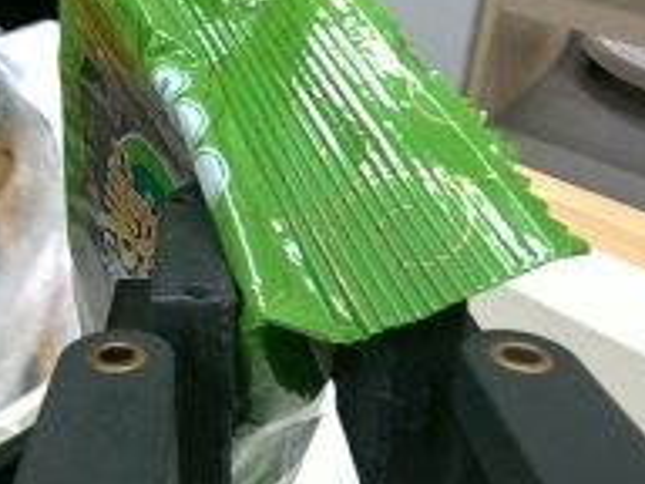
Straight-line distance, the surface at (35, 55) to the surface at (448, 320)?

Roughly 59.5cm in a straight line.

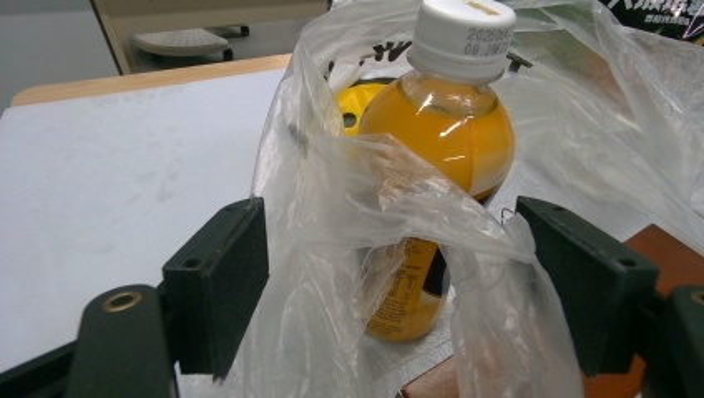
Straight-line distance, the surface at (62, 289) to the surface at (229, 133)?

Roughly 18.0cm in a straight line.

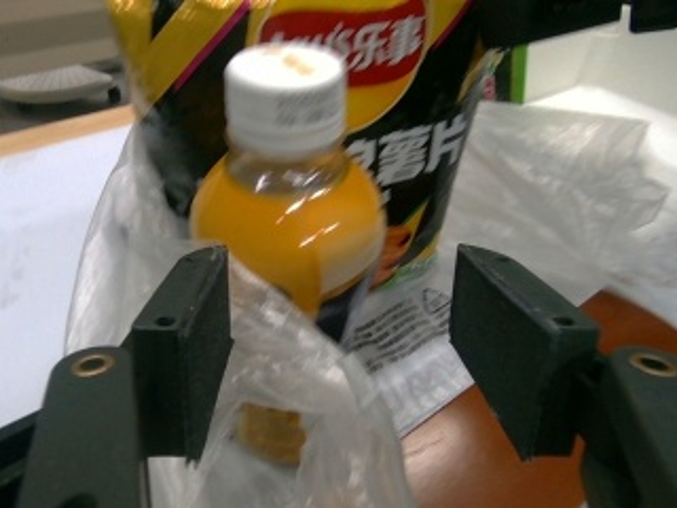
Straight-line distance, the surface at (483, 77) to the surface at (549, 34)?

Roughly 3.1cm in a straight line.

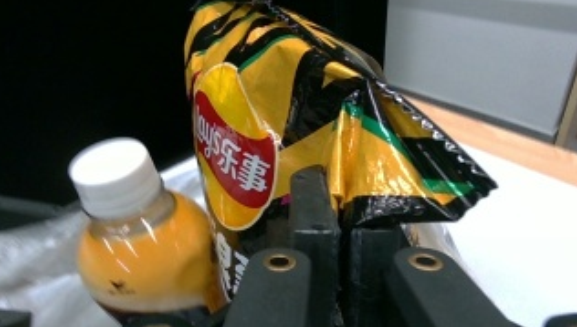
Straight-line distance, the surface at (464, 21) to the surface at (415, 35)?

Roughly 18.7cm in a straight line.

